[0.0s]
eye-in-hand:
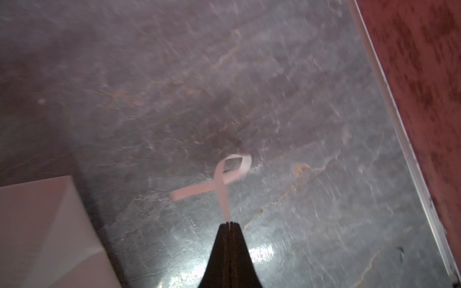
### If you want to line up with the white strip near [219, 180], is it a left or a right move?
left

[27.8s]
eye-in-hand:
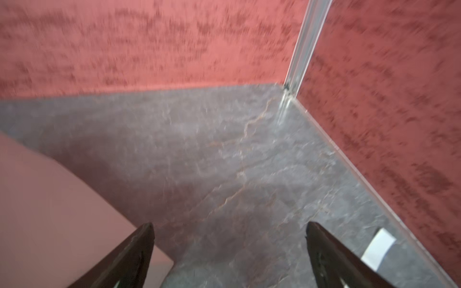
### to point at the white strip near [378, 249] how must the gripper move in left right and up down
right 6.9 inches, then down 4.0 inches

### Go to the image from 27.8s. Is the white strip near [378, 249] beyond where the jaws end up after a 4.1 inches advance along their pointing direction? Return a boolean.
false

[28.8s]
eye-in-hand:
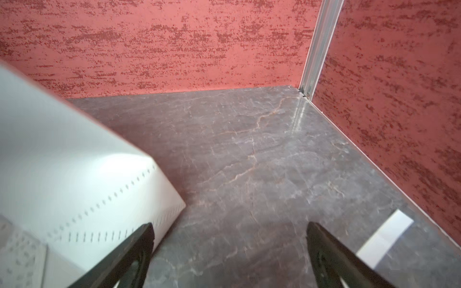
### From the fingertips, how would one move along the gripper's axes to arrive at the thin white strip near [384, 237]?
right 6.6 inches, then down 3.0 inches, then forward 2.0 inches

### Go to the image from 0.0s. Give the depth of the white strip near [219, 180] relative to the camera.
~8.1 inches

